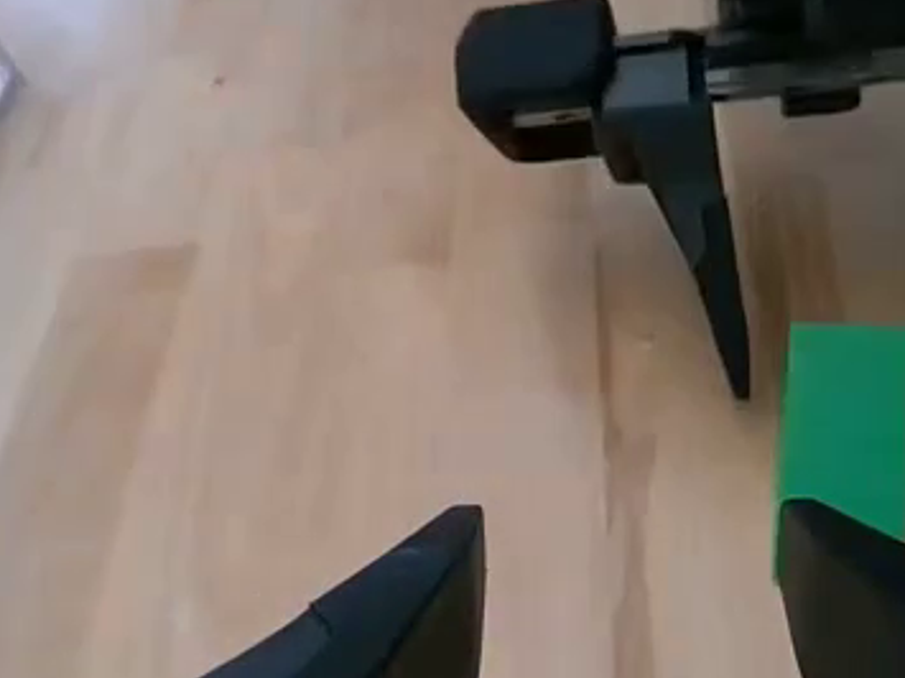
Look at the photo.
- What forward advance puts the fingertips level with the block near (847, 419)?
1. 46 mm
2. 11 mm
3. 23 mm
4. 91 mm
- 4.
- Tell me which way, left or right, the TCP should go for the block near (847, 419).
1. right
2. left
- 1.
